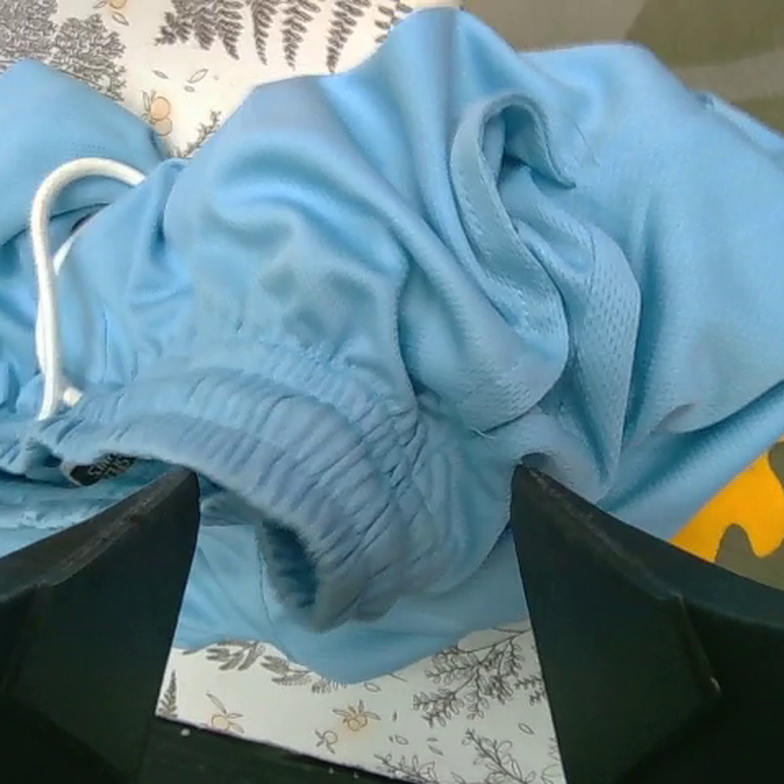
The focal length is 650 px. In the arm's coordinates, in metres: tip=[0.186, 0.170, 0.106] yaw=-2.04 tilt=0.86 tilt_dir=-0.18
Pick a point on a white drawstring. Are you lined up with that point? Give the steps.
White drawstring: at (59, 394)
Spot straight below the gripper: (355, 483)
Error right in the image ≈ -0.132 m
Error up in the image ≈ 0.017 m
Image right, in the arm's axes = (cos(yaw), sin(yaw)) = (cos(-2.04), sin(-2.04)) = (-0.452, -0.892)
Image up, in the arm's axes = (-sin(yaw), cos(yaw)) = (0.892, -0.452)
Move = error right · image right + error up · image up = -0.132 · (-0.452, -0.892) + 0.017 · (0.892, -0.452) = (0.075, 0.110) m
Target = tip + move = (0.186, 0.170) + (0.075, 0.110) = (0.261, 0.280) m
Distance to move = √(0.075² + 0.110²) = 0.133 m
Lined up (within 0.02 m)? 0.133 ≥ 0.02, so no
